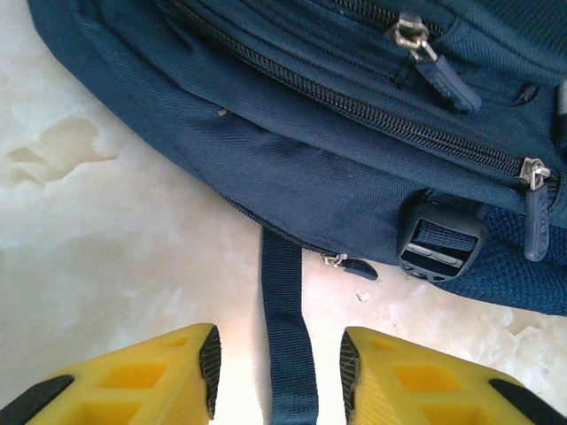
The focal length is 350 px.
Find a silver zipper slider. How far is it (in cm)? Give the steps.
Location: (534, 173)
Edges: (532, 260), (535, 158)
Span in pixels = √((535 - 532)² + (260 - 158)²) = 102 px
Physical span ≈ 4.0 cm
Depth = focal length × physical span / span in pixels = 350 × 4.0 / 102 = 13.7 cm
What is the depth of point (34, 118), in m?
0.165
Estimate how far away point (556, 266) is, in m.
0.164
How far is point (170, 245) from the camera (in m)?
0.174
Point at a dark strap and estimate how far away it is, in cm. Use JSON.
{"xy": [292, 367], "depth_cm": 17.6}
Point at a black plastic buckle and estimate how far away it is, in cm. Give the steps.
Location: (423, 263)
Edges: (401, 232), (476, 257)
Span in pixels = √((476 - 401)² + (257 - 232)²) = 79 px
Physical span ≈ 3.3 cm
Depth = focal length × physical span / span in pixels = 350 × 3.3 / 79 = 14.6 cm
